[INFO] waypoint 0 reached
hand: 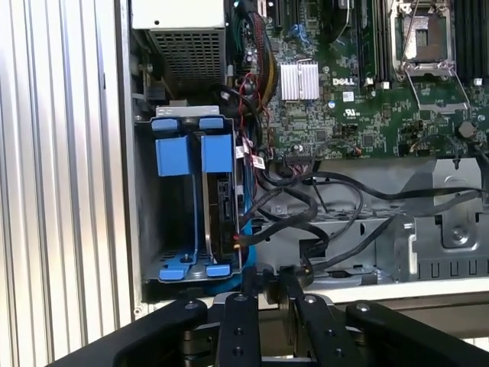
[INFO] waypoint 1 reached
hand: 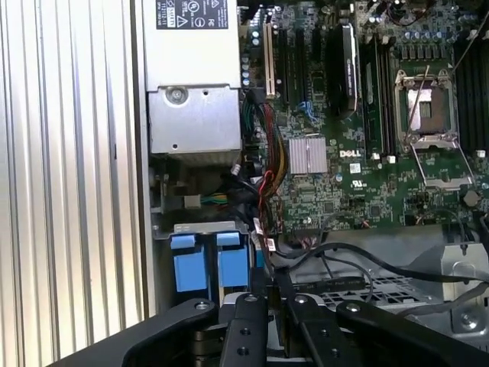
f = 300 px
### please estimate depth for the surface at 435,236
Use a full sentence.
From where the picture was taken, the surface at 435,236 is about 38.4 cm away.

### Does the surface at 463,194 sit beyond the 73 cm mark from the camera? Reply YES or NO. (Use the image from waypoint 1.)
NO

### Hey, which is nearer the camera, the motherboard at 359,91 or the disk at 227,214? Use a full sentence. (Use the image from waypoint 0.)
Between the motherboard at 359,91 and the disk at 227,214, the one that comes first in depth is the disk.

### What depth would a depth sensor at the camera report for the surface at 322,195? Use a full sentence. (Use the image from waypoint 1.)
The surface at 322,195 appears at a camera distance of 36.2 cm.

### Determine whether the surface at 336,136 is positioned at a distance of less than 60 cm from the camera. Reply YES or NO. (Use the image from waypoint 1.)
YES

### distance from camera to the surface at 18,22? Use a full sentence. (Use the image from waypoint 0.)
The surface at 18,22 lies at roughly 34.7 cm from the camera.

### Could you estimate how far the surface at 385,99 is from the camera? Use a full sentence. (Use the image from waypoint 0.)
The photo places the surface at 385,99 at a depth of 36.3 cm.

